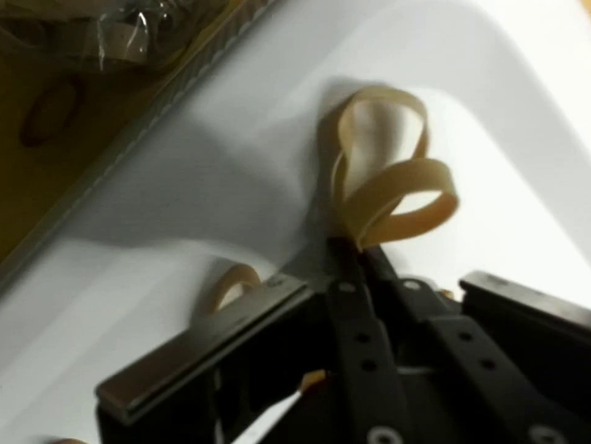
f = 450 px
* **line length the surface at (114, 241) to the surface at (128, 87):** 167 millimeters
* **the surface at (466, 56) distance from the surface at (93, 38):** 132 millimeters
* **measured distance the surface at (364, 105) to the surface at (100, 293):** 122 millimeters
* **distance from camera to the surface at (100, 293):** 175 millimeters
